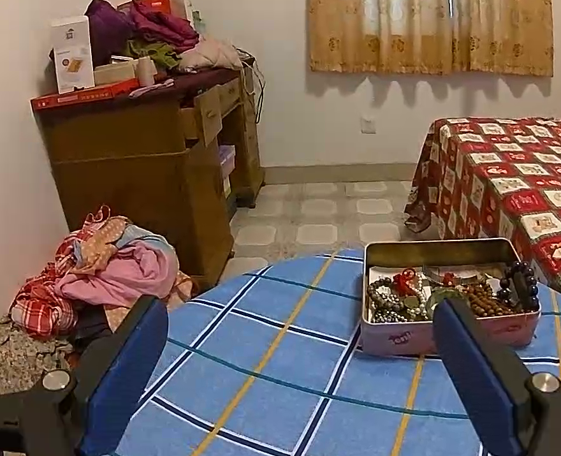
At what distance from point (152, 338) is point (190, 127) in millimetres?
1180

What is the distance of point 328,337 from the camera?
0.43m

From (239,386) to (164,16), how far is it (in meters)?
1.53

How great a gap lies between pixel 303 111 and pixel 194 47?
89.1cm

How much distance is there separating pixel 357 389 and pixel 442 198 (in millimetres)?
1063

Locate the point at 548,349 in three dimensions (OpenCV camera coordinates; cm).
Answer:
(29.1, 14.2, 34.4)

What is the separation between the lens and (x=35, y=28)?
3.608 ft

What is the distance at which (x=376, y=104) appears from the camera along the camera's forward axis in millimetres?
2187

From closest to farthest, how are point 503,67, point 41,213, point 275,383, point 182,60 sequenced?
point 275,383 < point 41,213 < point 182,60 < point 503,67

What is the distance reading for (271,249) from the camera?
5.885 feet

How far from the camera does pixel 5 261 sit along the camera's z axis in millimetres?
1063

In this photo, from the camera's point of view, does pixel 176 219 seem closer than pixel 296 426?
No

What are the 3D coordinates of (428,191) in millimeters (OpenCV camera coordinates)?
(596, -143, 1497)

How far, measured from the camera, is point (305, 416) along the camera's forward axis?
33.9cm

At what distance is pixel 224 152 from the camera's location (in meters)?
1.82

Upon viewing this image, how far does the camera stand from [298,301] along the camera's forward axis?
0.49 metres

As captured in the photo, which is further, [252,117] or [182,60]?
[252,117]

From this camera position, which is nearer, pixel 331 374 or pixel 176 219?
pixel 331 374

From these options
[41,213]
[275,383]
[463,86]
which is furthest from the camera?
[463,86]

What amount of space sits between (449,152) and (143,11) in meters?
1.34

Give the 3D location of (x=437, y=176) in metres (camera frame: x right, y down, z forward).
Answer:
(0.571, -0.180, 1.345)

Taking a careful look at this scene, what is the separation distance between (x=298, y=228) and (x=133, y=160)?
94.6cm

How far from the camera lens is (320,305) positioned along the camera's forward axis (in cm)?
48.0
